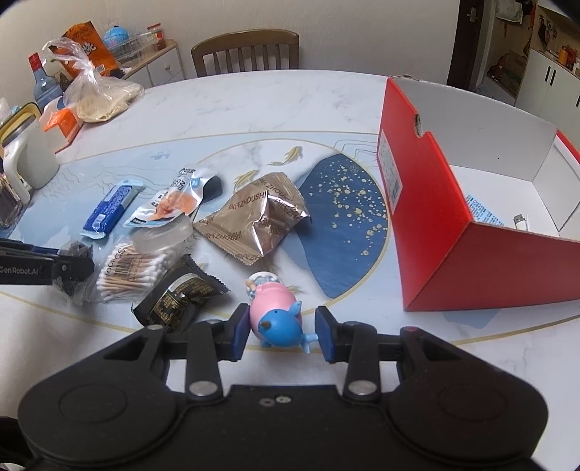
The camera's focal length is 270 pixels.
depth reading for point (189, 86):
53.3 cm
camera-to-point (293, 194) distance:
25.5 cm
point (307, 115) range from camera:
39.7 cm
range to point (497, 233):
11.1 cm
